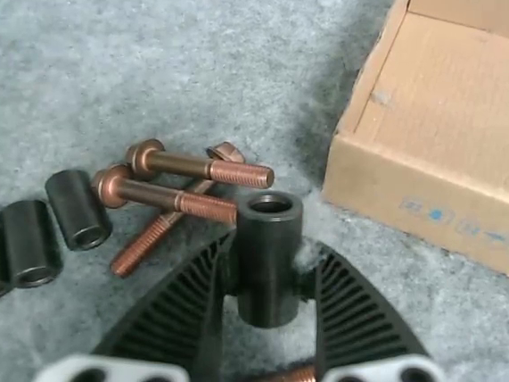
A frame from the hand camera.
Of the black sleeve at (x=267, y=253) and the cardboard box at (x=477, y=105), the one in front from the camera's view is the black sleeve.
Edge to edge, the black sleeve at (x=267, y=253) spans 2 centimeters.
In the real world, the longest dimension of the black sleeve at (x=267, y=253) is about 4 centimeters.
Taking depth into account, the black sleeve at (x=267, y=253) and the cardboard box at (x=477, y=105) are 16 centimeters apart.
